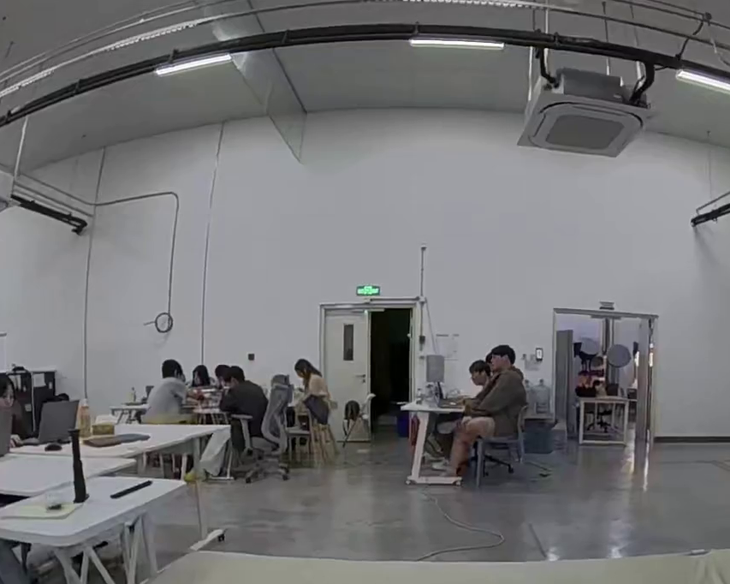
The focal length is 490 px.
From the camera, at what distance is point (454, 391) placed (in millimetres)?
6930

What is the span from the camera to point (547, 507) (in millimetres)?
3392

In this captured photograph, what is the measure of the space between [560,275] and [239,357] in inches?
199.46

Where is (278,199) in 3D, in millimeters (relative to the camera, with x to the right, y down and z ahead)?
(-1406, -1498, 7900)

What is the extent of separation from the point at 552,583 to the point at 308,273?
675.6 cm

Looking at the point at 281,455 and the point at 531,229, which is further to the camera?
the point at 531,229

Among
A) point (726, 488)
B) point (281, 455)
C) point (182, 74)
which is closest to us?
point (726, 488)

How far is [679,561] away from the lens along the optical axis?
110.2cm

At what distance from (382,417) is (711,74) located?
646.6 centimetres

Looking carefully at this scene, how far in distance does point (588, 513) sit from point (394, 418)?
4636 millimetres

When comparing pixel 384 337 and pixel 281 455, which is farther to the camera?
pixel 384 337

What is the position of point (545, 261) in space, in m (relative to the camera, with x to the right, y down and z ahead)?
(2.690, -0.540, 7.136)

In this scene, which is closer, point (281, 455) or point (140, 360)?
point (281, 455)

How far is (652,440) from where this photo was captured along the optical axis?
6312 millimetres

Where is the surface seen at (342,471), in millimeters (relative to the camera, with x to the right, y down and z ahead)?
(-290, 1909, 5076)

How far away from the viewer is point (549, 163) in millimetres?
7409

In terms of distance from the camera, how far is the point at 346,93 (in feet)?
24.659

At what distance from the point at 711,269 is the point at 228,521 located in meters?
7.811

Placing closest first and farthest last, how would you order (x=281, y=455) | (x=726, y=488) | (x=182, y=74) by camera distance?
1. (x=726, y=488)
2. (x=281, y=455)
3. (x=182, y=74)

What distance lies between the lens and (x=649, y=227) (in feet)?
22.927

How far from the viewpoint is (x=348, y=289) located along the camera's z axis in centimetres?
747.8

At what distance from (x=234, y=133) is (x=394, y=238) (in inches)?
135.93

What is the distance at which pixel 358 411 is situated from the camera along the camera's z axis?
7054 mm
